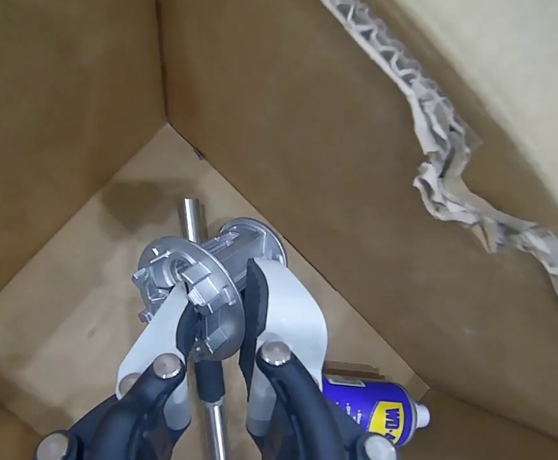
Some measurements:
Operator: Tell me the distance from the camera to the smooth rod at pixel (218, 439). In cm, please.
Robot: 18.8
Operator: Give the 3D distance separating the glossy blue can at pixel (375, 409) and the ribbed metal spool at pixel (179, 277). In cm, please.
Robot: 15.6
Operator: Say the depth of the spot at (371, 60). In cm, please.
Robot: 9.1
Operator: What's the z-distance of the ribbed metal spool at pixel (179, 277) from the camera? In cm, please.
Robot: 11.9
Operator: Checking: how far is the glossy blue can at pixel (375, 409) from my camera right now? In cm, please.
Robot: 19.2
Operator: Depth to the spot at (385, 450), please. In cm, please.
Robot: 6.8
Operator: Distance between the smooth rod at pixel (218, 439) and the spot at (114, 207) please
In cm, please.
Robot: 17.1
